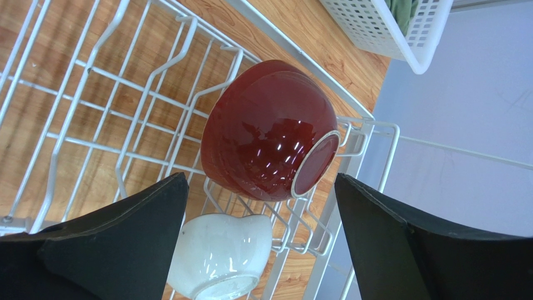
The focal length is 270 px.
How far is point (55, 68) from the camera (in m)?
0.193
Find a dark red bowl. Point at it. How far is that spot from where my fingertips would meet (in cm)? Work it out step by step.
Where the fingertips would meet: at (261, 180), depth ≈ 14.9 cm
Dark red bowl: at (268, 131), depth ≈ 17.3 cm
Forward = object depth − fingertip depth = 17.3 − 14.9 = 2.4 cm
Right of the fingertips ≈ 0.4 cm
Down from the fingertips ≈ -2.8 cm
Distance = √(forward² + right² + down²) = √(2.4² + 0.4² + (-2.8)²) = 3.7 cm
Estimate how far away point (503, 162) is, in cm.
42.0
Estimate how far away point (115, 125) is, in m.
0.225
